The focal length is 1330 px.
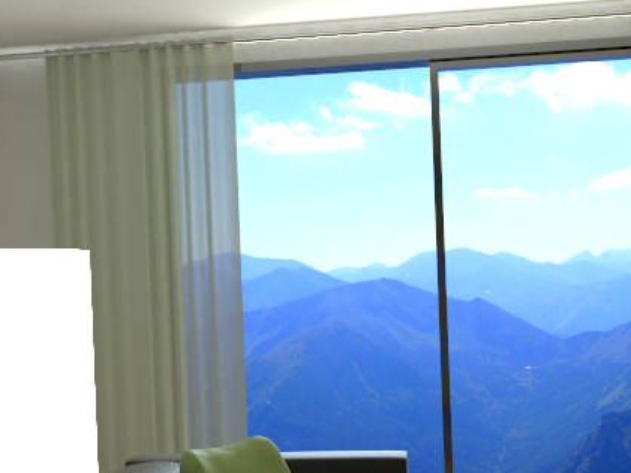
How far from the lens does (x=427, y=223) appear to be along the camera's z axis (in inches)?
519

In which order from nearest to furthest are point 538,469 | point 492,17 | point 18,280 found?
1. point 18,280
2. point 492,17
3. point 538,469

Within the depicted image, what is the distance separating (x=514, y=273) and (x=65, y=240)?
6.90m

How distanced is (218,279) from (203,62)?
1.14m

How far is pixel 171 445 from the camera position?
6.91 m

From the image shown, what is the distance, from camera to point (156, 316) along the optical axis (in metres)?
6.98

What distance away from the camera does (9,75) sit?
23.7 feet

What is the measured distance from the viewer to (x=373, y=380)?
13090 mm

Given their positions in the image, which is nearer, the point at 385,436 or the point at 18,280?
the point at 18,280

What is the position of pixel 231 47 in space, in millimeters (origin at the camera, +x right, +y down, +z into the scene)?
(-440, -981, 6973)

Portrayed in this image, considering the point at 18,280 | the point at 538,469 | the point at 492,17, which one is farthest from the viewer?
the point at 538,469

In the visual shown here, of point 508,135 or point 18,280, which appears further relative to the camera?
point 508,135

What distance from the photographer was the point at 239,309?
272 inches

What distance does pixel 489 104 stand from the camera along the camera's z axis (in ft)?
43.3

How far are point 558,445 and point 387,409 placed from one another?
5.48 feet

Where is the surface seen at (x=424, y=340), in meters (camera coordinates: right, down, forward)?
(1.07, 1.03, 13.11)

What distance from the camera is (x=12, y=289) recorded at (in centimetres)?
202

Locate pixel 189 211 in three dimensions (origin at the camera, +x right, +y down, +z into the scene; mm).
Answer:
(-661, -128, 6963)

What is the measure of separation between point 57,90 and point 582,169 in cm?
712

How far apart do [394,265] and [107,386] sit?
21.4 feet

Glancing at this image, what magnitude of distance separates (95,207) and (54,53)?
847 millimetres

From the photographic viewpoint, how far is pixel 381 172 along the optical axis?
520 inches

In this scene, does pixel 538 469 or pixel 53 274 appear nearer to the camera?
pixel 53 274
